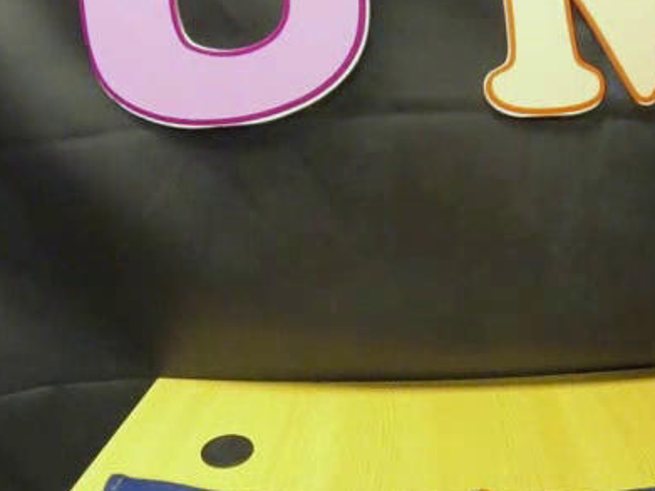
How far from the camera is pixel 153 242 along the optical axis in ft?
1.729

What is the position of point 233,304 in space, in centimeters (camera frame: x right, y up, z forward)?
(-9.8, -6.9, 55.1)

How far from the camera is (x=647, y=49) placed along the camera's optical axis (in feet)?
1.314

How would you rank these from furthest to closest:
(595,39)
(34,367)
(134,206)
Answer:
1. (34,367)
2. (134,206)
3. (595,39)

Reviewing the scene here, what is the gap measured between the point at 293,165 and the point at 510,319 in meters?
0.275

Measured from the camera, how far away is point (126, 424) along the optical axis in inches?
21.53

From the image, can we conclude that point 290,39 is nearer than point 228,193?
Yes

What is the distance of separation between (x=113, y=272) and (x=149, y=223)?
0.085 metres

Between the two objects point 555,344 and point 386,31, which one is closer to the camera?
point 386,31

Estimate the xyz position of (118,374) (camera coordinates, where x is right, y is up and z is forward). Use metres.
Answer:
(-0.265, -0.181, 0.622)

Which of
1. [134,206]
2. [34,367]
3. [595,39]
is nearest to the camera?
[595,39]

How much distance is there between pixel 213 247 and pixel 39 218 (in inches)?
8.10

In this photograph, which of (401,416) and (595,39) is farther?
(401,416)

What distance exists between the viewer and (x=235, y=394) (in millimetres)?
594

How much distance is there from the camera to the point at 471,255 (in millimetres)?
492

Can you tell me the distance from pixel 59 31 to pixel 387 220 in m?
0.387

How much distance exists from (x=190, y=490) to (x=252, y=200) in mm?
309

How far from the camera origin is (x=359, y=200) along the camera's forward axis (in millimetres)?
482

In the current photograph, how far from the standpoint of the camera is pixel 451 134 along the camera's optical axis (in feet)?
1.467

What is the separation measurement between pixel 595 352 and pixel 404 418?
0.227 meters

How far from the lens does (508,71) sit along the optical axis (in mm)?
420

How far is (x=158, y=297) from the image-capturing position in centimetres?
55.9

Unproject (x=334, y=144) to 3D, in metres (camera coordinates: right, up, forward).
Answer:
(0.006, 0.100, 0.461)
